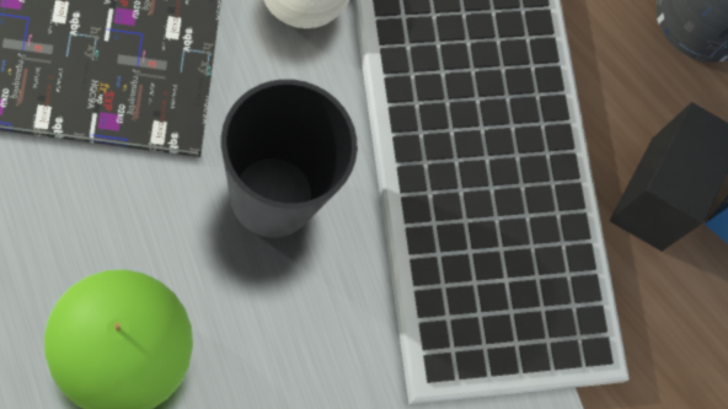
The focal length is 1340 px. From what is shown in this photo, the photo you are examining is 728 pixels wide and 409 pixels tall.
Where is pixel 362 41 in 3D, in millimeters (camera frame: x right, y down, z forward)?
(-1, -100, 821)

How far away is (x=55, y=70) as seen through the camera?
786 millimetres

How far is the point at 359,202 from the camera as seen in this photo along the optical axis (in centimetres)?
80.3

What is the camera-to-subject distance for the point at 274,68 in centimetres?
81.9

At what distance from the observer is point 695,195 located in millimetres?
768

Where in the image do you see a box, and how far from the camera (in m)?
(678, 177), 0.770 m

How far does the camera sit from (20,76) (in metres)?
0.782

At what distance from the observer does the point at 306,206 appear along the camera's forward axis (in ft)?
2.284

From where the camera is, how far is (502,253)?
793mm

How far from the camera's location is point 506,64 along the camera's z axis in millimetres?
826

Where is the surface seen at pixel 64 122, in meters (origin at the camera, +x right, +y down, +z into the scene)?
(-0.175, -0.048, 0.778)
